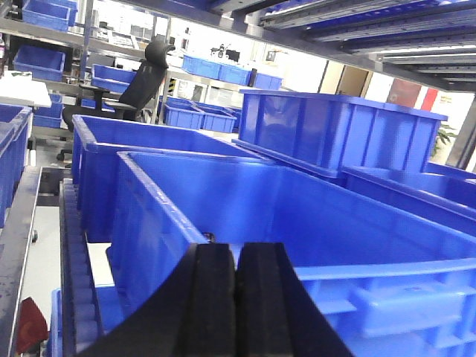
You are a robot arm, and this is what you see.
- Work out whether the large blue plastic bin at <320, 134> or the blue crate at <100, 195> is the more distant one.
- the large blue plastic bin
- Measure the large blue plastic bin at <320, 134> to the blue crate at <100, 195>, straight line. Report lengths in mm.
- 466 mm
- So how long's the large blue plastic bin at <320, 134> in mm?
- 503 mm
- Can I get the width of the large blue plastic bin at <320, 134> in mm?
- 168 mm
